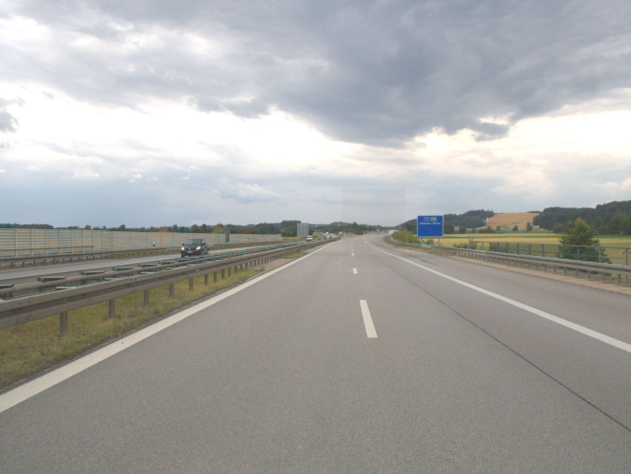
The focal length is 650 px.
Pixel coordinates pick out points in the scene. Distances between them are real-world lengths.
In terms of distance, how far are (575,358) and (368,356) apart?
273 cm

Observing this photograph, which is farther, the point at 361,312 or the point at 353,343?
the point at 361,312

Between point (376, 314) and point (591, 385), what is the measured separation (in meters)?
6.59

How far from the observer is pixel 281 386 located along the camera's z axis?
678 centimetres

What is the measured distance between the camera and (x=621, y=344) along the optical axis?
9.57m

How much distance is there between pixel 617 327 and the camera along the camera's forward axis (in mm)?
11422

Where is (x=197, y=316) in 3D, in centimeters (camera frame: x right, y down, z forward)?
(-225, 144, 1255)

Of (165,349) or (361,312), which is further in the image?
(361,312)

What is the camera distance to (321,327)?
11.2 meters

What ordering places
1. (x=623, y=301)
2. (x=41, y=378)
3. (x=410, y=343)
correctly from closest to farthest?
(x=41, y=378), (x=410, y=343), (x=623, y=301)

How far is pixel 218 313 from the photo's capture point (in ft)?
42.9

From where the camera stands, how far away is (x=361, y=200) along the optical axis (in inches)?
1909

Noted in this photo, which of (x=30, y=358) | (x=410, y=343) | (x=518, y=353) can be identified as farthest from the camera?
(x=410, y=343)

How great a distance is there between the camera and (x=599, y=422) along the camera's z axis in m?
5.42

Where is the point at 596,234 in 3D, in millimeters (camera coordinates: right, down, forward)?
(18273, -177, 41562)

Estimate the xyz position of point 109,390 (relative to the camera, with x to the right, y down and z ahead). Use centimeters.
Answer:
(-205, 146, 665)

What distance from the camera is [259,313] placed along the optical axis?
13.1 metres

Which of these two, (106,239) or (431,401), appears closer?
(431,401)

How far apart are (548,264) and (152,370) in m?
23.2

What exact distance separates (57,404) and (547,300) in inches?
534

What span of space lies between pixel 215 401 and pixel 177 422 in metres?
0.68

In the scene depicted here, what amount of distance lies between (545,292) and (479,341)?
10310 mm

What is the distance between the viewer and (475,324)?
1177 cm
